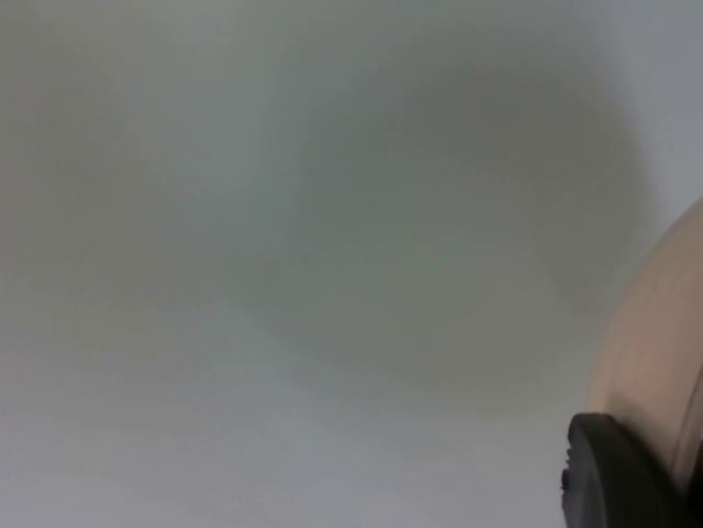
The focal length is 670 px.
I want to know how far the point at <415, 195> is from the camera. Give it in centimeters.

22.6 cm

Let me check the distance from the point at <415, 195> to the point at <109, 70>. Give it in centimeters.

10.2 cm

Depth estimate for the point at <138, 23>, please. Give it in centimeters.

20.3 cm

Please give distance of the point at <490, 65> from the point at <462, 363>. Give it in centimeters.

10.3 cm

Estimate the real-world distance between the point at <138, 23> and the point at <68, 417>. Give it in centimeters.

12.2 cm

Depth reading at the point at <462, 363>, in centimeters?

23.8 cm

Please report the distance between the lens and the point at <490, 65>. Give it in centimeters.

22.9 cm

